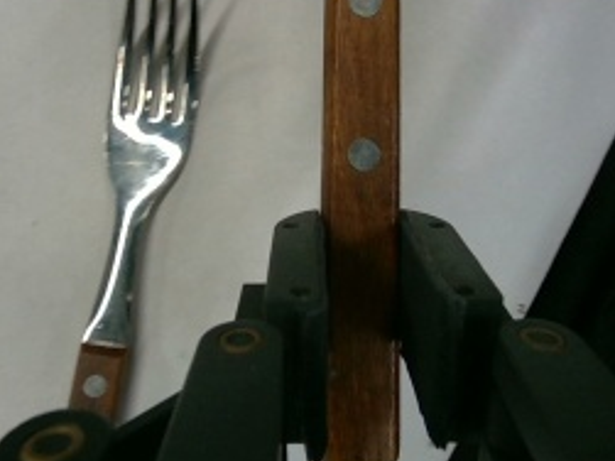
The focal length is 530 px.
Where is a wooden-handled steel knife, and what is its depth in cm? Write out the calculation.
Position in the image: (361, 25)
Edges: (322, 196), (398, 196)
Span in pixels = 398 − 322 = 76 px
Actual span ≈ 1.2 cm
Depth = focal length × actual span / span in pixels = 530 × 1.2 / 76 = 8.4 cm
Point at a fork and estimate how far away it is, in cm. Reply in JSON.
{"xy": [155, 101], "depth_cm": 15.7}
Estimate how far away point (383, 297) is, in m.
0.087
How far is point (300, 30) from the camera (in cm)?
16.4
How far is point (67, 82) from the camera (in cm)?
15.4
